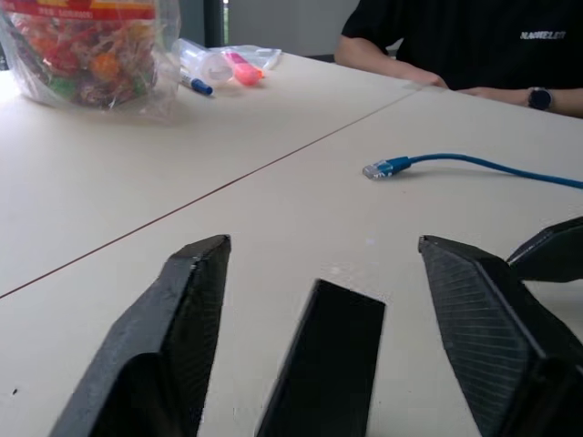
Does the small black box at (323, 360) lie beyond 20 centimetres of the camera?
no

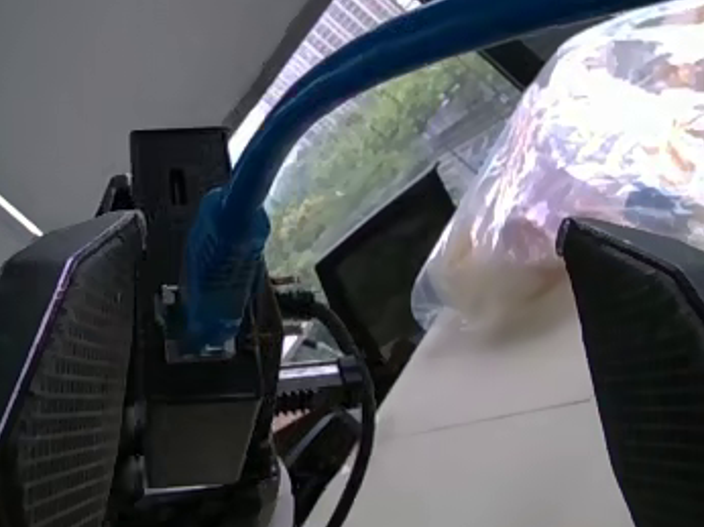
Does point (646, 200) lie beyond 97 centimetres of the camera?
no

